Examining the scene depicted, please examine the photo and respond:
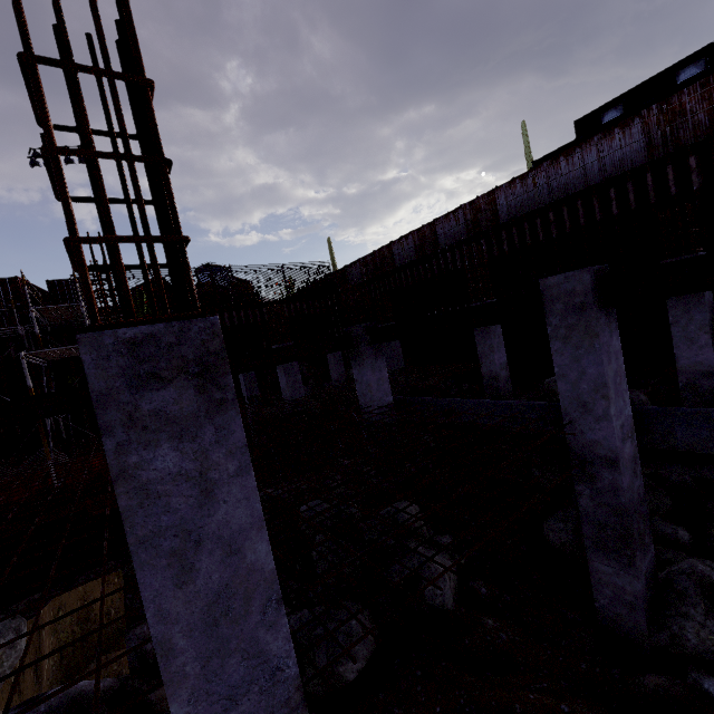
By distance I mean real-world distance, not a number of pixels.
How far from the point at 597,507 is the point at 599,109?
69.3ft

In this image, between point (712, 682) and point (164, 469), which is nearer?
point (164, 469)

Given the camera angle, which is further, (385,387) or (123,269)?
(385,387)

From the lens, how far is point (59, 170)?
1.61 metres

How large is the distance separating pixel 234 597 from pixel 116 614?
6326mm

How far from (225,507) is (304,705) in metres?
1.25

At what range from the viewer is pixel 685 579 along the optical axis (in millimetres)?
4781

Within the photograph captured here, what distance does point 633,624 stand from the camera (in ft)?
15.6

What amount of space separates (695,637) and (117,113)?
7.55 metres

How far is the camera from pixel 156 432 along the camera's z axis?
1.69 m

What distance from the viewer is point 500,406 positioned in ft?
27.0

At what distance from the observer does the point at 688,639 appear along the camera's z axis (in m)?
4.39

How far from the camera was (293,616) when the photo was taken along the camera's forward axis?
559 centimetres

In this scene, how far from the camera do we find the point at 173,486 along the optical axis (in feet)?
5.63

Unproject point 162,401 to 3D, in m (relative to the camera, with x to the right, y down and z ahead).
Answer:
(-0.94, 0.21, 1.71)

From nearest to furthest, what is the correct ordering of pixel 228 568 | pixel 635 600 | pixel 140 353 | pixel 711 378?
pixel 140 353, pixel 228 568, pixel 635 600, pixel 711 378

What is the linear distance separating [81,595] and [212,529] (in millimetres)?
7806

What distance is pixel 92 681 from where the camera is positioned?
14.4 ft

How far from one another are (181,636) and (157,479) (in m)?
0.76

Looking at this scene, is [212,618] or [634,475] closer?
[212,618]

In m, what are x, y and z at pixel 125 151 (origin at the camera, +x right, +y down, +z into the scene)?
(-1.14, -1.01, 1.76)

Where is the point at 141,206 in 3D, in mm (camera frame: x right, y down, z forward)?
(-1074, -747, 1776)

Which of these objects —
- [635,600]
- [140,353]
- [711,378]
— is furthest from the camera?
[711,378]
